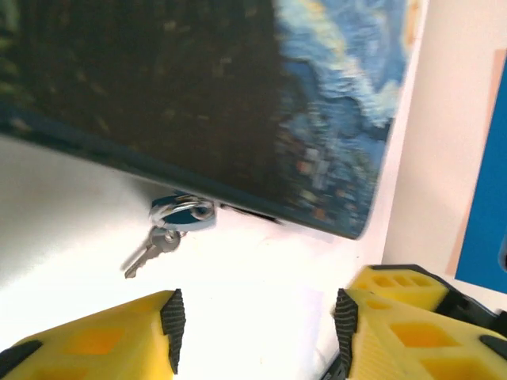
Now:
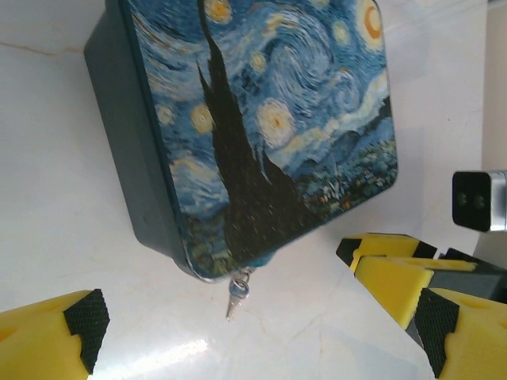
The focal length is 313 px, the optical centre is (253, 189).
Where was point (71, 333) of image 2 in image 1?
on the gripper
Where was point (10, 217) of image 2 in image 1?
out of view
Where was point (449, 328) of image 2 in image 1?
on the gripper
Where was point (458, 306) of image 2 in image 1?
on the gripper
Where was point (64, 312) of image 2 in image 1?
on the gripper
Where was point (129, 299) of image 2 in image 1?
out of view
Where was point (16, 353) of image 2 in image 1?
on the gripper
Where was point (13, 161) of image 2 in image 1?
out of view
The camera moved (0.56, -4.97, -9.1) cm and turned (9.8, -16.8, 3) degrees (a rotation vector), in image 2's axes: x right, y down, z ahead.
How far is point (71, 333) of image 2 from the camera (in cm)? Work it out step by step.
Match in image 1: it moves with the camera, so can't triangulate
Depth by eye ≈ 7.9 cm
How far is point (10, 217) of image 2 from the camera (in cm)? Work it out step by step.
Match in image 1: out of view, so can't triangulate
Depth by eye ≈ 14.6 cm
